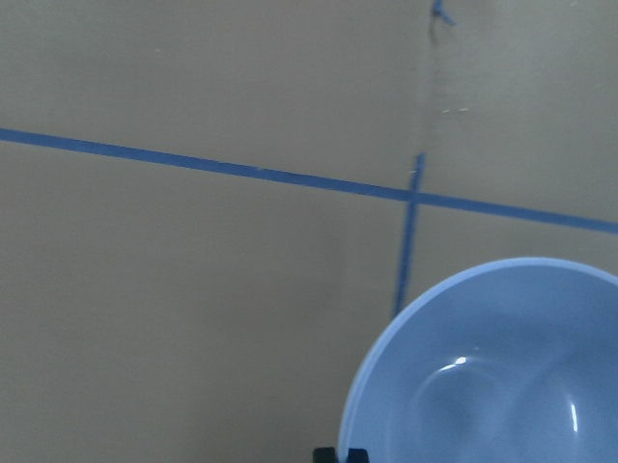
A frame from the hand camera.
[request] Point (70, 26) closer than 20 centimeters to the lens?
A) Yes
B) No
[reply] B) No
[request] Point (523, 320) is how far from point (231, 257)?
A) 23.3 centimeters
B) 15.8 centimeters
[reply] A) 23.3 centimeters
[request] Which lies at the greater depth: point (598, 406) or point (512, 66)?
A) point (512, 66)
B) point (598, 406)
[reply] A) point (512, 66)
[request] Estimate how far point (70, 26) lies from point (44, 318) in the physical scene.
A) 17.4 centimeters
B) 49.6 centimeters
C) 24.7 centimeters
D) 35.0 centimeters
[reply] C) 24.7 centimeters
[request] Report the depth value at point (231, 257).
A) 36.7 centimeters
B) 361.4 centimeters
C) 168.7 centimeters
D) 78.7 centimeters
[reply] A) 36.7 centimeters
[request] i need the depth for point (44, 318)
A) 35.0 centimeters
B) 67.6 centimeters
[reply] A) 35.0 centimeters
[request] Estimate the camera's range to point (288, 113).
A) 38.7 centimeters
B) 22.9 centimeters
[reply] A) 38.7 centimeters
